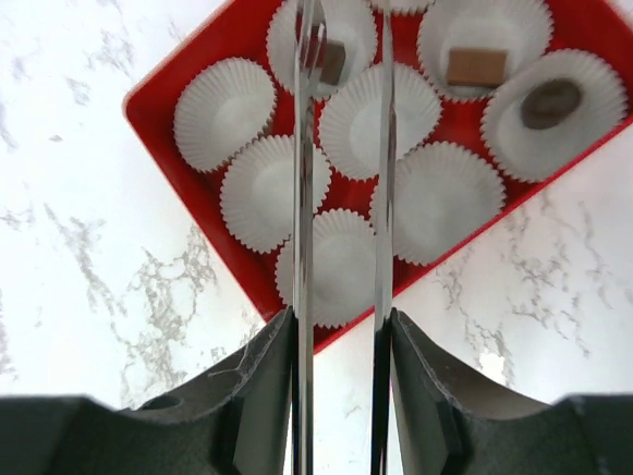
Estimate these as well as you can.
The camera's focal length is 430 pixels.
Input: If a cover slid in from the right edge of the image, would the tan square located at <476, 65> be hidden after or before the brown square located at <335, 61>?
Output: before
Input: If you packed items into a bag while scanning the picture left to right, would the tan square located at <476, 65> go in after the brown square located at <335, 61>?
Output: yes
